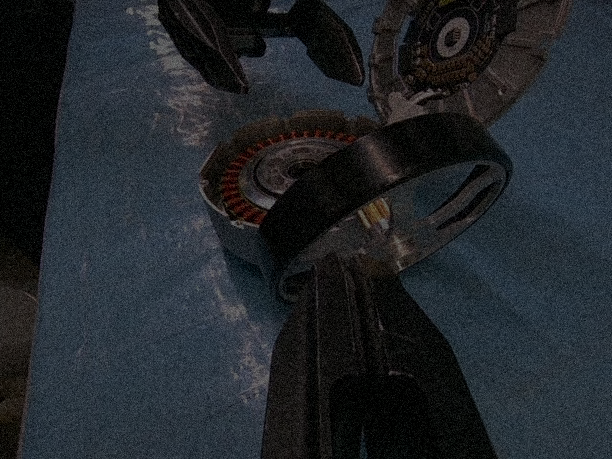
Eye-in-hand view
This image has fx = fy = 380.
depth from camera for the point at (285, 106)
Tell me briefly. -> 0.296 meters or so.
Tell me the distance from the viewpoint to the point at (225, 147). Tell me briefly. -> Close to 0.191 meters.
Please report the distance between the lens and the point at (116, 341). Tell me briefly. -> Around 0.158 meters.
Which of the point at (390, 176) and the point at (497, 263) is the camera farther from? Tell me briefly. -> Probably the point at (497, 263).
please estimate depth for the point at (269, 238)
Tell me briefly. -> 0.114 meters or so.
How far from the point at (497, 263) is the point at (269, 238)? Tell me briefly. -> About 0.116 meters, straight-line.
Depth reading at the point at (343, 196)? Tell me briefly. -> Close to 0.097 meters.
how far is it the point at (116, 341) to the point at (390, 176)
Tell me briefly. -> I get 0.132 meters.
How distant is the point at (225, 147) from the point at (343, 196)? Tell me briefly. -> ~0.112 meters
